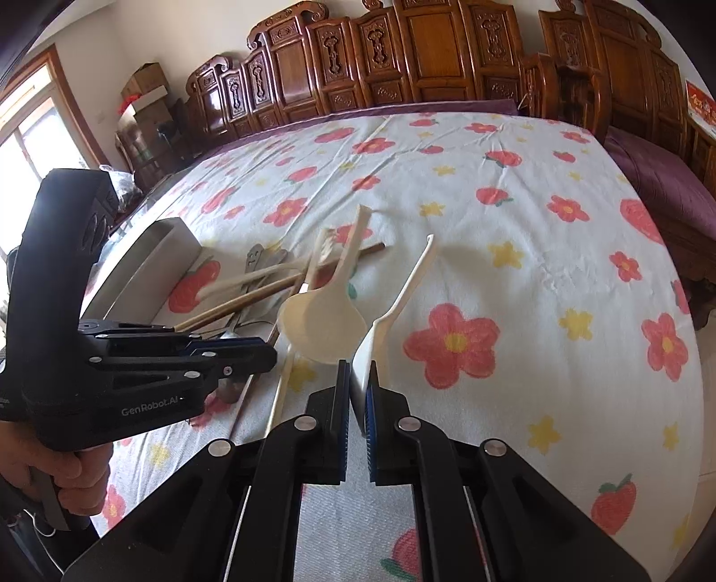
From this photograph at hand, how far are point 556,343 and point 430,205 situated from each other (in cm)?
16.6

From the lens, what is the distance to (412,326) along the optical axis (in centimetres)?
17.0

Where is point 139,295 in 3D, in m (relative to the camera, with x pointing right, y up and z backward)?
(-0.243, 0.008, -0.239)

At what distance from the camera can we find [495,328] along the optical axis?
0.152 m

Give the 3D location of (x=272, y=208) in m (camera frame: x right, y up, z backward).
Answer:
(-0.105, 0.117, -0.321)

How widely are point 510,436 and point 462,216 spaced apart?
17.9 centimetres

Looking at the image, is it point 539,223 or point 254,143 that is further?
point 254,143

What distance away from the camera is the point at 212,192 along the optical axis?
1.517 ft

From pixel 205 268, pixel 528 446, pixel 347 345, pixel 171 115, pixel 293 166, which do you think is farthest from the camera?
pixel 171 115

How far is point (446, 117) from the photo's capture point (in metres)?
0.398

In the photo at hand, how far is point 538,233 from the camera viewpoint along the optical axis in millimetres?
186

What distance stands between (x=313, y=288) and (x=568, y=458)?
20.0 cm

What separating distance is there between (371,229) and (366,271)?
0.167ft

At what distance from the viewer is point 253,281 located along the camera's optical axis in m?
0.240

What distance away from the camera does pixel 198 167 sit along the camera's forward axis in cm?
71.5

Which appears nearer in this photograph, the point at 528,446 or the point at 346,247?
the point at 528,446

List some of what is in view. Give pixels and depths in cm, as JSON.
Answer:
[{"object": "white spoon", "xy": [362, 365], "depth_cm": 12.1}]

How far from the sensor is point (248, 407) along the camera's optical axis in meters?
0.164
